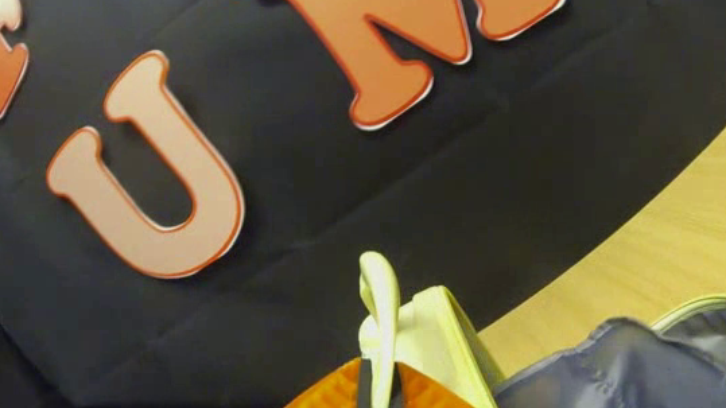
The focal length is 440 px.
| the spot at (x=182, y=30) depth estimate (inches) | 21.5 |
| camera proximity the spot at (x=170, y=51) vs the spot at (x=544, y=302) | spot at (x=170, y=51) |
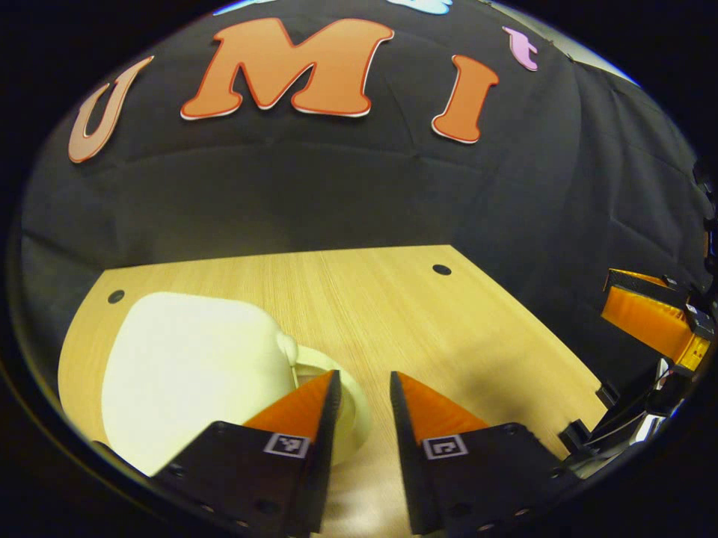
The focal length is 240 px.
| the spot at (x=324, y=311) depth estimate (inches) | 17.5 |
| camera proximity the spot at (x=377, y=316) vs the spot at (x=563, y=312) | spot at (x=377, y=316) |
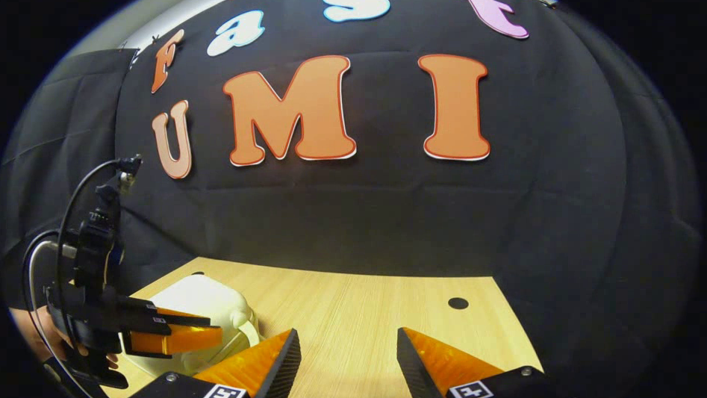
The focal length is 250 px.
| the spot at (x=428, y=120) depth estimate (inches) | 19.3 |
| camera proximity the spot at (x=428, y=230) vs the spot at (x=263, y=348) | spot at (x=263, y=348) |
